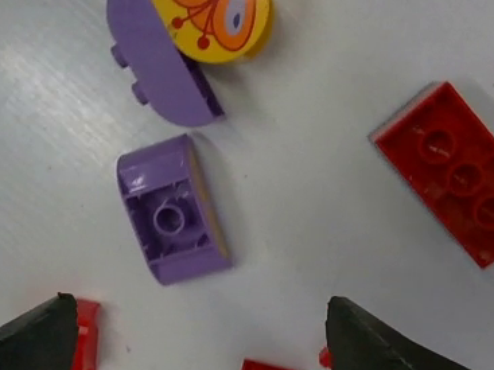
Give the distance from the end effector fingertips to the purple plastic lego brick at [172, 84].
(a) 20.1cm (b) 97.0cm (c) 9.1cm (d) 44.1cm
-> c
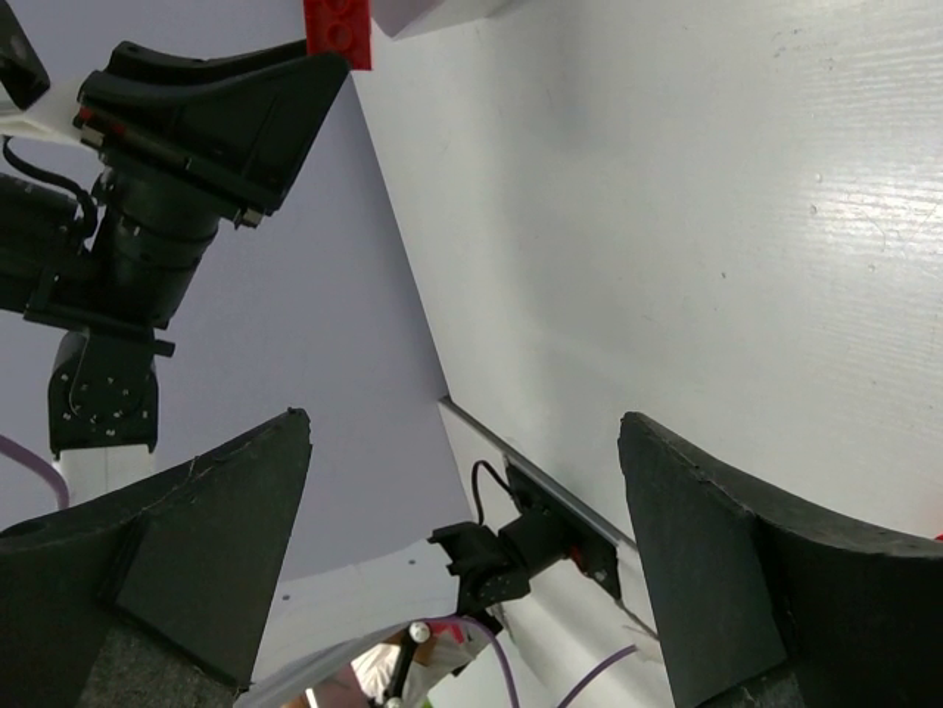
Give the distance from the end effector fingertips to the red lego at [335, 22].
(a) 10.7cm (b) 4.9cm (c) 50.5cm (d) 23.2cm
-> d
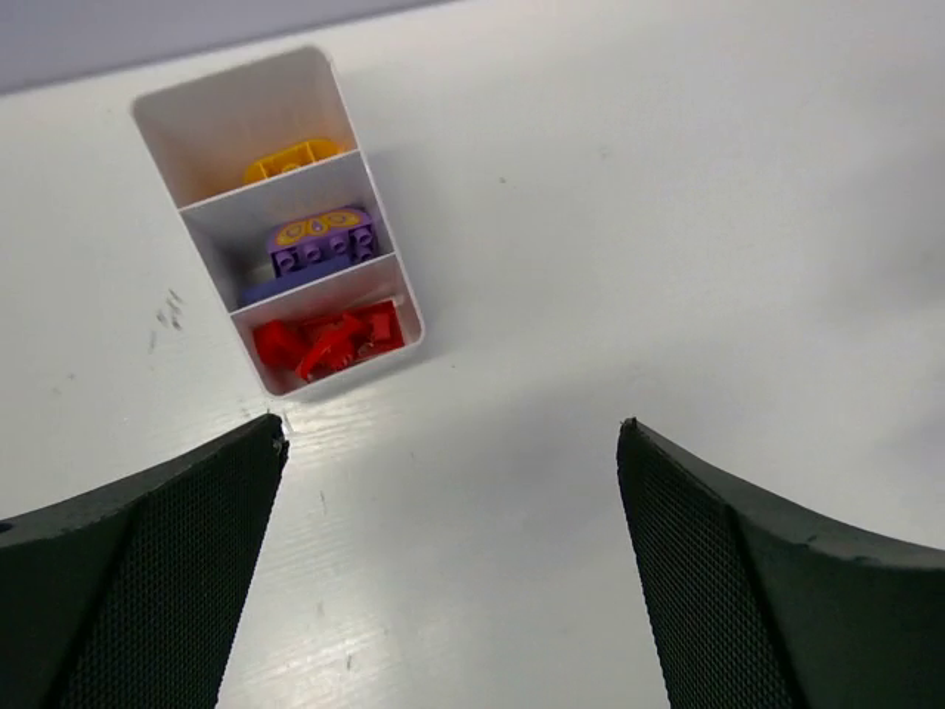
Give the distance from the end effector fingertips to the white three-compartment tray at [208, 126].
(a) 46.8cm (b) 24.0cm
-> b
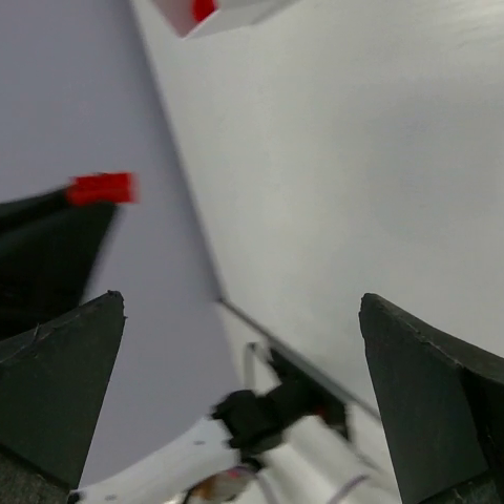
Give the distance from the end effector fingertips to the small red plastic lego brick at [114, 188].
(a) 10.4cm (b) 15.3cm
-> a
